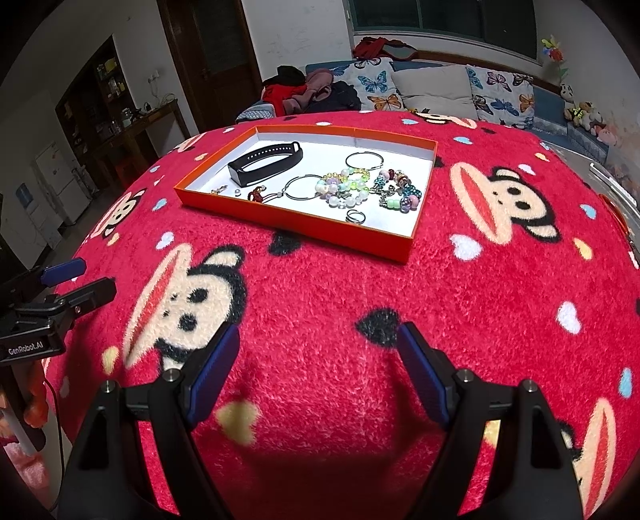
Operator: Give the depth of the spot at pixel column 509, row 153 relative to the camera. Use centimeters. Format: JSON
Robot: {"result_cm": 28.4}
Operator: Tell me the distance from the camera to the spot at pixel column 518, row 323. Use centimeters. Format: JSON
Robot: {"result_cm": 13.1}
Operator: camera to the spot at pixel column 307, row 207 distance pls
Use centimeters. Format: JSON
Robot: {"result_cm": 25.0}
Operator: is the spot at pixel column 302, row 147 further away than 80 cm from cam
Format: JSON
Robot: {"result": false}
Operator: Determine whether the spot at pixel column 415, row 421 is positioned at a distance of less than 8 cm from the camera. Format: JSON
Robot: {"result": false}
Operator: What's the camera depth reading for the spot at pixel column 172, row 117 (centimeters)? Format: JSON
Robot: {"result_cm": 198.4}
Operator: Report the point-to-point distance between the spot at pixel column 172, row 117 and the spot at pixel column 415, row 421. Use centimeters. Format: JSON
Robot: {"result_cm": 303.2}
